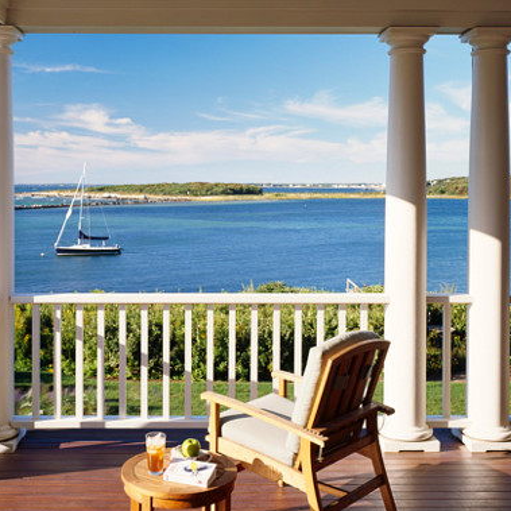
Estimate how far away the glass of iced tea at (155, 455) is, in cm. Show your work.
Opposite edges: (155, 431), (155, 475)
Physical size ≈ 17.9 cm
Size in pixels = 475 − 431 = 44 px
Focal length ≈ 660 px
Depth = focal length × physical size / size in pixels = 660 × 17.9 / 44 = 268.5 cm
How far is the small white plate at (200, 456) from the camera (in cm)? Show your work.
Opposite edges: (169, 456), (211, 455)
Physical size ≈ 17.9 cm
Size in pixels = √((211 − 169)² + (456 − 455)²) = 42 px
Depth = focal length × physical size / size in pixels = 660 × 17.9 / 42 = 281.3 cm
